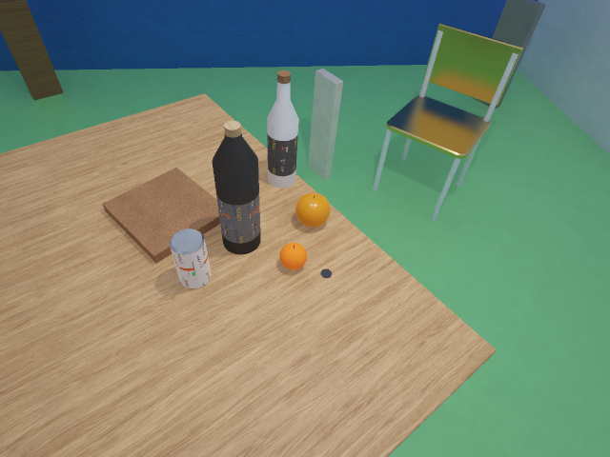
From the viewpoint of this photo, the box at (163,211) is 96.1cm away.
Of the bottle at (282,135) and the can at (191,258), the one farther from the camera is the bottle.
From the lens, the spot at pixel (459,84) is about 215.0cm away.
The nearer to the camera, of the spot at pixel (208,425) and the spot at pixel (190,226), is the spot at pixel (208,425).
